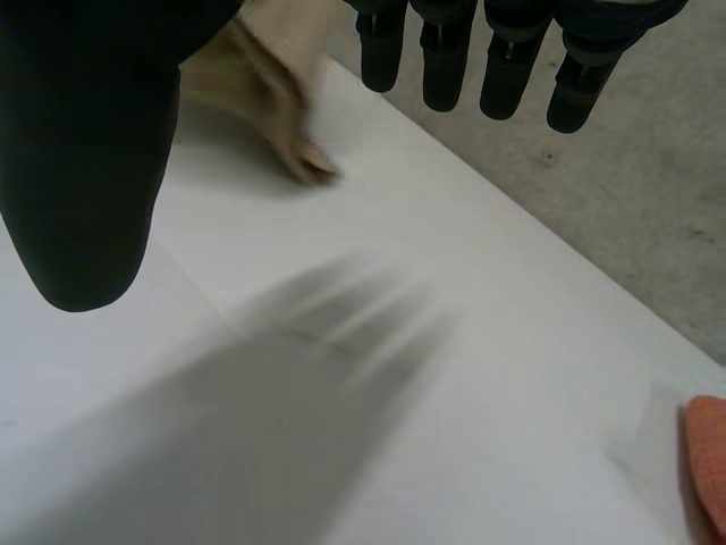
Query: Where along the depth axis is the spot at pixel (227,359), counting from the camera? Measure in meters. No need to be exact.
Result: 0.20 meters
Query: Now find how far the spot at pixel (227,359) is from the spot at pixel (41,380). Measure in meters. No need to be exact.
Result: 0.07 meters
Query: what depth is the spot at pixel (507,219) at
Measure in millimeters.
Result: 564 millimeters
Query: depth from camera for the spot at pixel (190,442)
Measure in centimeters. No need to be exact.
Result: 16 centimeters
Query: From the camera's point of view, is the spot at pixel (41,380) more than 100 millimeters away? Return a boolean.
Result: true
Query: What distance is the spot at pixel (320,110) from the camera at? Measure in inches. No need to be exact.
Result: 20 inches
